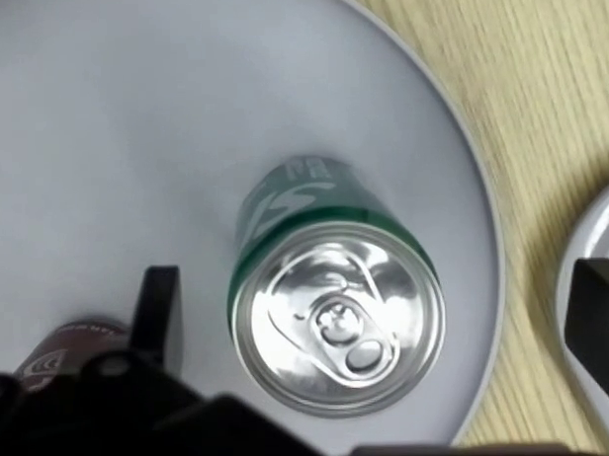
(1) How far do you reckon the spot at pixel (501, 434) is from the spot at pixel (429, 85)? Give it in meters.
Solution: Close to 0.150 m.
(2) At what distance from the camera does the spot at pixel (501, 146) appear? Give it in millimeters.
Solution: Maybe 283 mm.
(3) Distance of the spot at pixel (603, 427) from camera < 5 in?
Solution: no
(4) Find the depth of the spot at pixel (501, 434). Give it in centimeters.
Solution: 31.2 cm.
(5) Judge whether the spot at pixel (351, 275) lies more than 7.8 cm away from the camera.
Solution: yes
